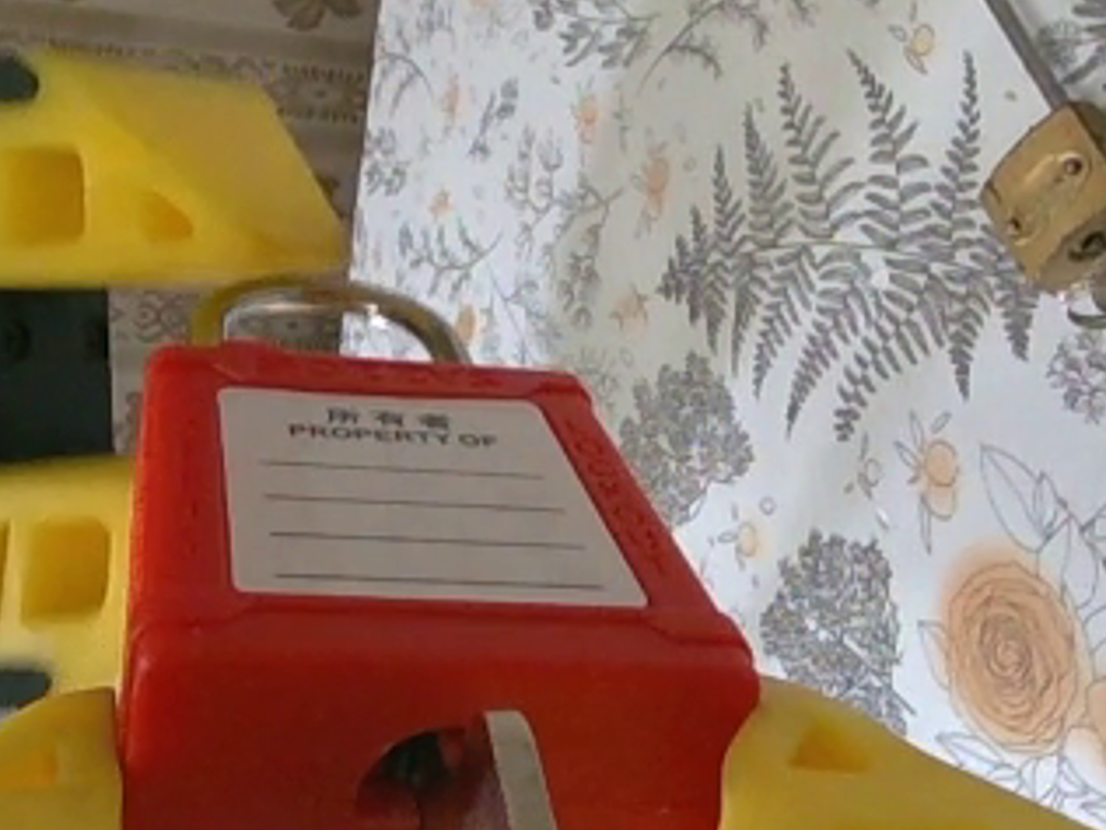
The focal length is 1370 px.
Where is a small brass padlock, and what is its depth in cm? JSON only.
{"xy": [1069, 197], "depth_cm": 26.6}
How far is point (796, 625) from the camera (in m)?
0.357
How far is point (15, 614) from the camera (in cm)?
15.1
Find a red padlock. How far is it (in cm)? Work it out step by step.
Pixel: (386, 551)
Edges: (127, 632), (736, 632)
Apparent size = 736 − 127 = 609 px
Physical size ≈ 3.7 cm
Distance = focal length × physical size / apparent size = 1370 × 3.7 / 609 = 8.3 cm
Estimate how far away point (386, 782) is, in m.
0.083
